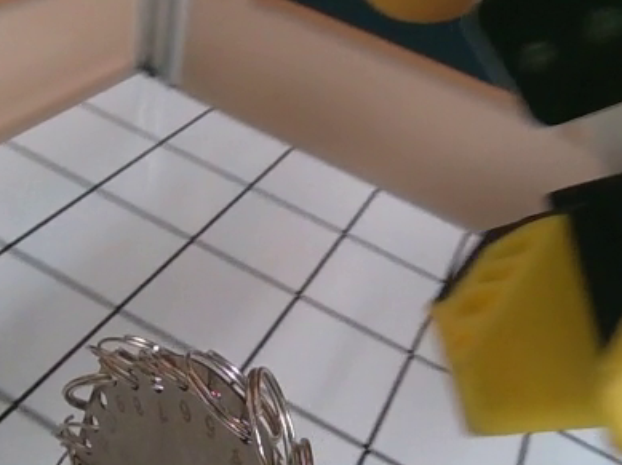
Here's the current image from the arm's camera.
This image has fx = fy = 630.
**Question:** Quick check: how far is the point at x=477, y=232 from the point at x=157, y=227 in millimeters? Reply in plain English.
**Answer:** Somewhere around 317 mm.

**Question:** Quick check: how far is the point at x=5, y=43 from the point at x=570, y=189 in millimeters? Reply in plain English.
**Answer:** Somewhere around 535 mm.

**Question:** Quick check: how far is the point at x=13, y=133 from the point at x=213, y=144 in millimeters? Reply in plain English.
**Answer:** Somewhere around 185 mm.

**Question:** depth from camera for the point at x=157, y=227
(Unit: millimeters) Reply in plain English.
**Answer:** I'd estimate 526 mm.

